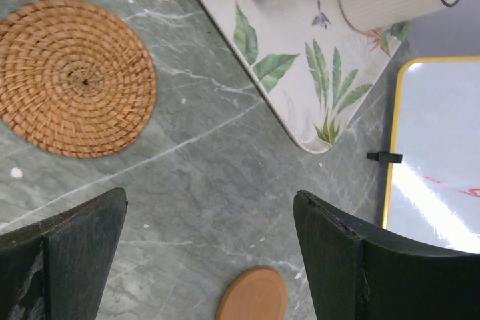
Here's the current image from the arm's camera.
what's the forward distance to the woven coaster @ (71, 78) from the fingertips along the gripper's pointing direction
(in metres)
0.084 metres.
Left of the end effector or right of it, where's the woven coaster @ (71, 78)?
Left.
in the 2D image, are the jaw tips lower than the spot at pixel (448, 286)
No.
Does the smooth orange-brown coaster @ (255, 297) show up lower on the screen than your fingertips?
Yes.
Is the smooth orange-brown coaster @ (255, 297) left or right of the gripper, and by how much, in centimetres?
Right by 4.2 centimetres.
